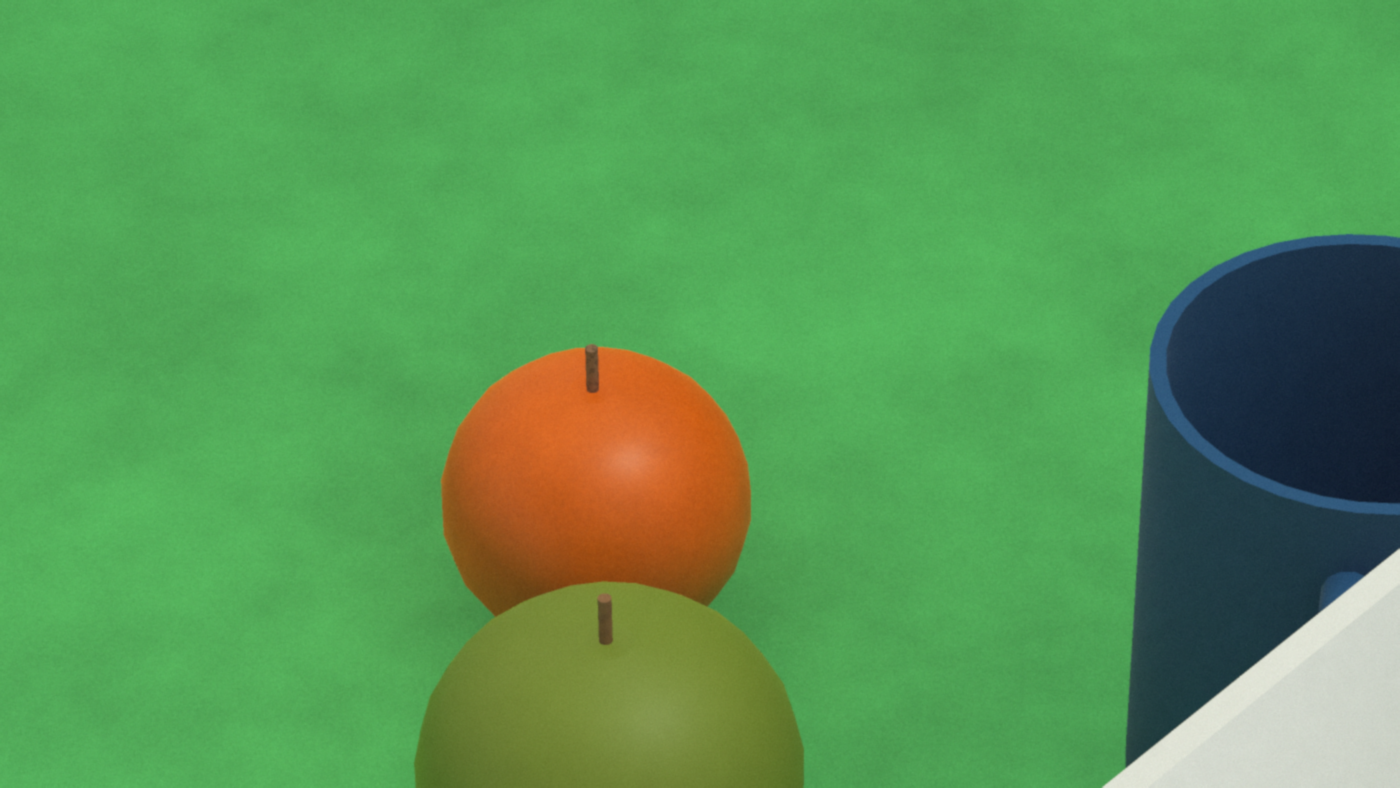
The camera is separated from pixel column 301, row 453 by 103 cm.
The scene depth at pixel column 1356, row 615 is 73 cm.
The scene depth at pixel column 1186, row 259 is 107 cm.
